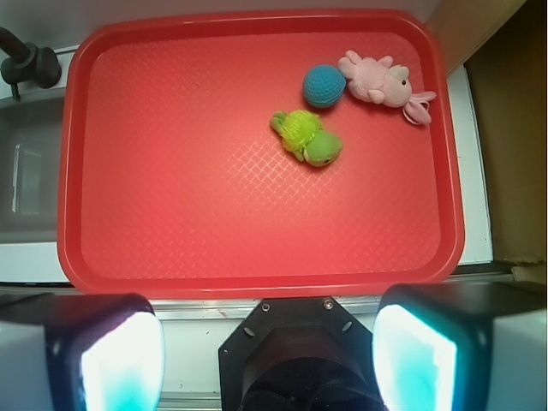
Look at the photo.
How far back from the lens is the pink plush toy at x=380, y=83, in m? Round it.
The camera is 0.27 m from the pink plush toy at x=380, y=83.
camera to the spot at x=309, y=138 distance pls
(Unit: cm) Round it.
It's 27 cm away.
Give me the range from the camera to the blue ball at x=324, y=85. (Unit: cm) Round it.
I'd say 27 cm.
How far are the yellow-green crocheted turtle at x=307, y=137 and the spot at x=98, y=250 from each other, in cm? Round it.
Close to 25 cm.
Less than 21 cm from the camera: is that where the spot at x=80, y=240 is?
no
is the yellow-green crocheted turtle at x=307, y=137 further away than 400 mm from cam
no
